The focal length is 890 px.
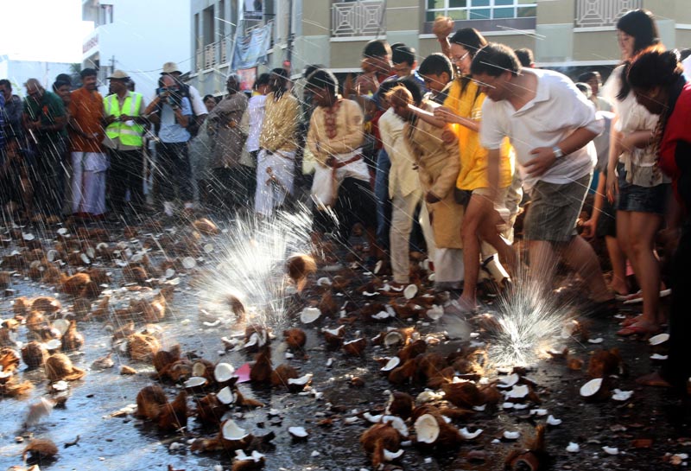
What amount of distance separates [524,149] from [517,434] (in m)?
2.24

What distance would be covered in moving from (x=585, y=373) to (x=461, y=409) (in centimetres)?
90

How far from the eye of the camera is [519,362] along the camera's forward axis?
4.83 meters

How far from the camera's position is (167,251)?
9711 mm

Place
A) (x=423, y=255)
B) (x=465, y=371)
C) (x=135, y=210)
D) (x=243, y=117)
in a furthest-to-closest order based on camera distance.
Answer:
(x=135, y=210), (x=243, y=117), (x=423, y=255), (x=465, y=371)

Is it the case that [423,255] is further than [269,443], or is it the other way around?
[423,255]

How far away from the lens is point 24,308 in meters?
6.64

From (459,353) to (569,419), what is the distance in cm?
94

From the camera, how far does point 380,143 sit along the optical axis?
8.03 metres

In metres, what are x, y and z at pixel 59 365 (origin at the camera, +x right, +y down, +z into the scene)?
(-1.55, 0.70, 4.84)

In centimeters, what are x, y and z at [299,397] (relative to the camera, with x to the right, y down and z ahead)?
(-23, 81, 443)

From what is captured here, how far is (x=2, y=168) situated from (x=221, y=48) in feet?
37.0

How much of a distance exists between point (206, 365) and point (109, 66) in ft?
140

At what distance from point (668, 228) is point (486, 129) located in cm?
127

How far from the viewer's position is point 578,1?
18922 mm

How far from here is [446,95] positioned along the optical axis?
6629 millimetres

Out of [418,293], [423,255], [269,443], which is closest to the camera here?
[269,443]

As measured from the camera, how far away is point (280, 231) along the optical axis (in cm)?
934

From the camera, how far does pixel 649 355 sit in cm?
486

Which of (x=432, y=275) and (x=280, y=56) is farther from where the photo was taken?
(x=280, y=56)

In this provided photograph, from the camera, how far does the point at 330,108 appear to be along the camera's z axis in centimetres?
780

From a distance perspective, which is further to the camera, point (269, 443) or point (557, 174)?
point (557, 174)

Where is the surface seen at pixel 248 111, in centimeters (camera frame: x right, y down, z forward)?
(-120, -154, 1104)
